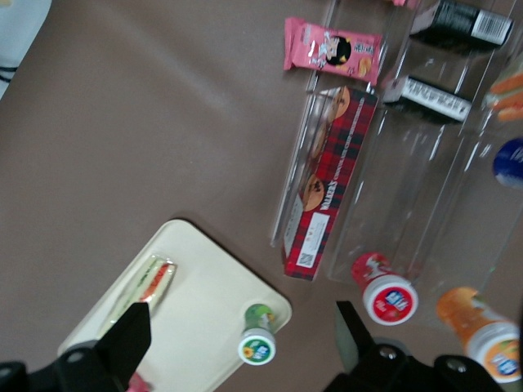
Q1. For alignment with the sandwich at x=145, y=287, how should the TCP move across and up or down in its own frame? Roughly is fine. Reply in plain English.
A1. Go 0.18 metres to the left and 0.14 metres down.

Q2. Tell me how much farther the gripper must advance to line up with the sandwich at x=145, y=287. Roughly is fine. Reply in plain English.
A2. 0.33 metres from the fingertips.

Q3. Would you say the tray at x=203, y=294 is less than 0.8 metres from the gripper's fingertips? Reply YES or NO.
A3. YES

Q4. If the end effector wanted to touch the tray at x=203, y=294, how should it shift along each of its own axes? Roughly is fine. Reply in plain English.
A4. In the tool frame, the offset from the fingertips to the tray at x=203, y=294 is 0.10 metres to the left, 0.16 metres down and 0.36 metres forward.

